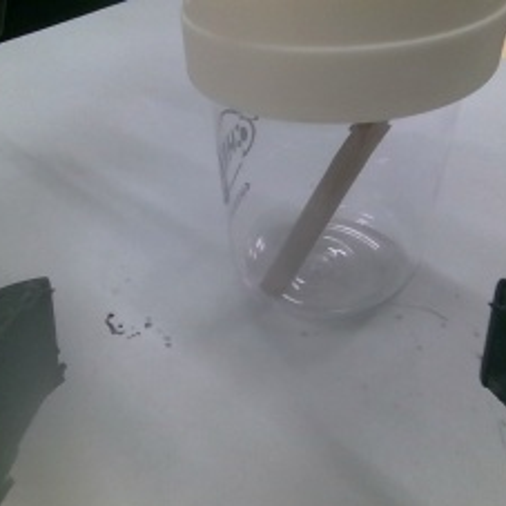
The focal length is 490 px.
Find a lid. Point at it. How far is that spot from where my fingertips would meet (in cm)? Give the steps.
Where the fingertips would meet: pixel (262, 295), depth ≈ 11.2 cm
Lid: pixel (295, 61), depth ≈ 10.2 cm
Forward = object depth - fingertip depth = 10.2 - 11.2 = -1.0 cm
Right of the fingertips ≈ 0.6 cm
Down from the fingertips ≈ -5.0 cm
Straight-line distance = √(forward² + right² + down²) = √((-1.0)² + 0.6² + (-5.0)²) = 5.1 cm
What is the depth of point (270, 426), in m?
0.151
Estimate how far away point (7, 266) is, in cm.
21.6
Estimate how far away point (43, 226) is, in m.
0.236
